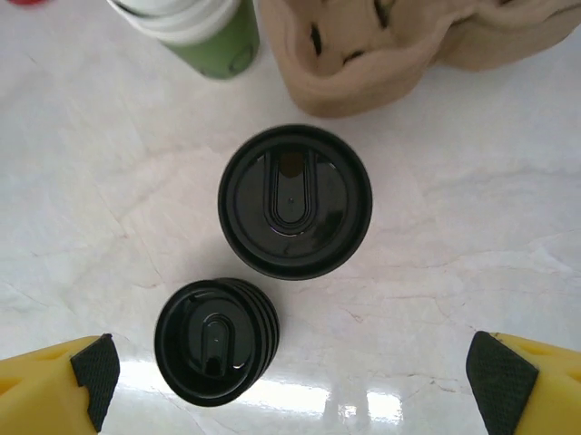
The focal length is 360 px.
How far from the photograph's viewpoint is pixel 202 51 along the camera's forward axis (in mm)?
245

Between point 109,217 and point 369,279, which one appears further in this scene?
point 109,217

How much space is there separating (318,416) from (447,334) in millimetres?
130

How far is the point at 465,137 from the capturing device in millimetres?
296

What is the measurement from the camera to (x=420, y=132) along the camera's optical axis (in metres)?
0.30

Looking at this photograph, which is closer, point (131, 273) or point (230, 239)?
point (230, 239)

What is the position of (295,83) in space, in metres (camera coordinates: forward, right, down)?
(0.216, 0.006, -0.082)

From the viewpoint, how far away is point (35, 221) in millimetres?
347

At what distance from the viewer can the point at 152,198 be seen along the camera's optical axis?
33.1 centimetres

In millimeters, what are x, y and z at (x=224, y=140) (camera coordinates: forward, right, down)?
(323, -56, -71)

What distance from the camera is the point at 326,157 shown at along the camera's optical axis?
0.19m

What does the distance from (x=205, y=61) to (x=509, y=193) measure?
0.863 feet

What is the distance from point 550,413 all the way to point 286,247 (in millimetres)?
138

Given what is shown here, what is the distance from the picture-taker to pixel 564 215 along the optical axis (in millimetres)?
284

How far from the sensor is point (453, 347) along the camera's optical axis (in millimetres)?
293

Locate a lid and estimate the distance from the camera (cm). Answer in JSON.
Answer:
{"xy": [295, 202], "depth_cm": 19.3}

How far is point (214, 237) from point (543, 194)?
0.912 feet

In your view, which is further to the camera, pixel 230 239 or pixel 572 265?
pixel 572 265
